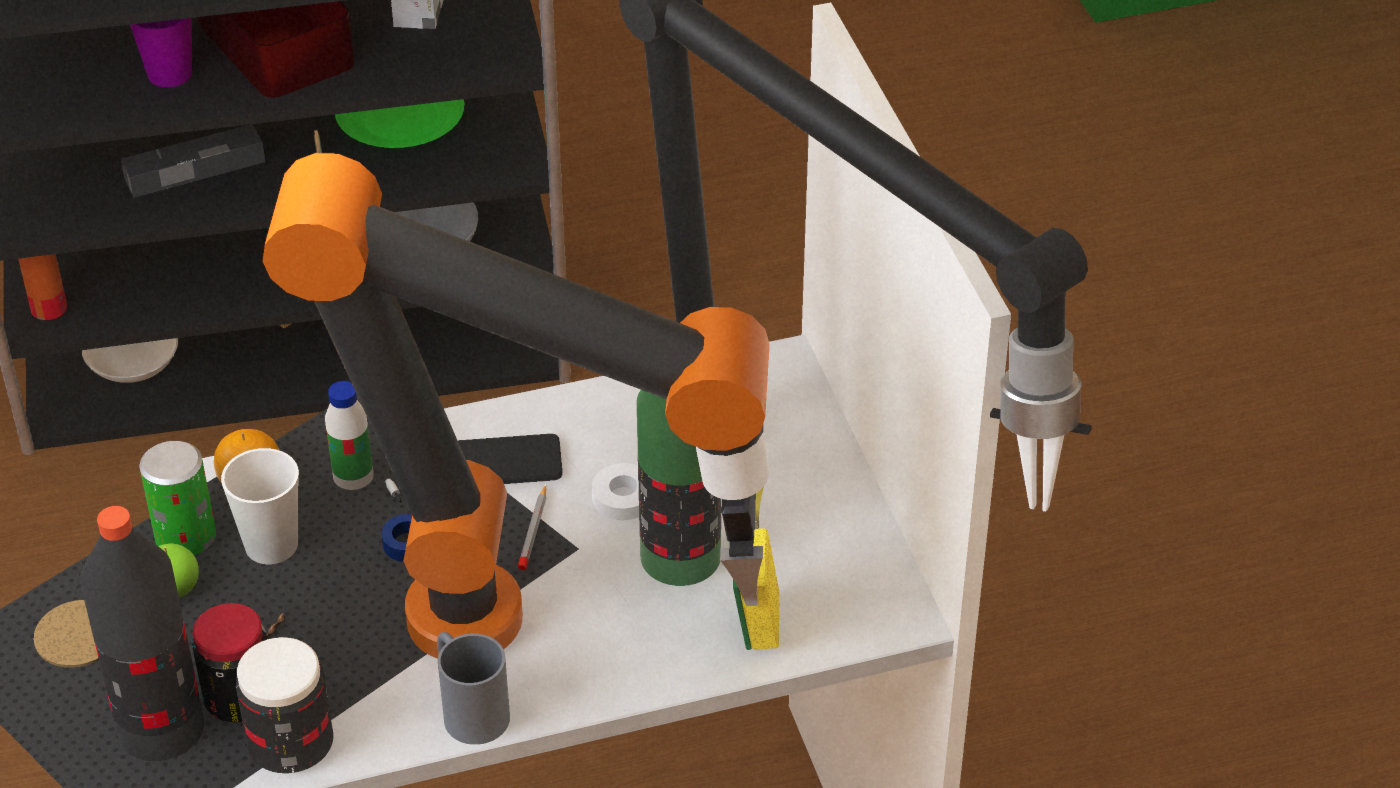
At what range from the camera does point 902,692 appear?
2.991 metres

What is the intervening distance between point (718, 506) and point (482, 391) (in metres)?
1.339

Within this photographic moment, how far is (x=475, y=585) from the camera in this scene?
264.8cm

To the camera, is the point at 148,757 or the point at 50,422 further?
the point at 50,422

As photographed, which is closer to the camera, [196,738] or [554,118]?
[196,738]

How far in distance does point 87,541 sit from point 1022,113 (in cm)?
178.1

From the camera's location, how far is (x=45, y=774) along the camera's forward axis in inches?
137.83

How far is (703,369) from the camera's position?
2.423m

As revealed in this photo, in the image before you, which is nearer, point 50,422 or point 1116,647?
point 1116,647

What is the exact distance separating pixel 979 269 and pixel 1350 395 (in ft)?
5.691

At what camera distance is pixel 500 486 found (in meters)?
2.676

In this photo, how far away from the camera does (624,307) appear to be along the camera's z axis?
7.997 feet

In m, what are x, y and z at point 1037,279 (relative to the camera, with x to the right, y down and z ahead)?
(0.301, -0.102, 2.321)

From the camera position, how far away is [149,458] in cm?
276.8

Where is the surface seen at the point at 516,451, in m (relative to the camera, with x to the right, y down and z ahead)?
(-0.207, 0.065, 2.936)

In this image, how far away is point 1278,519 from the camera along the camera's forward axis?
3839 millimetres

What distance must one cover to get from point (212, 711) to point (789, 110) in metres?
0.851
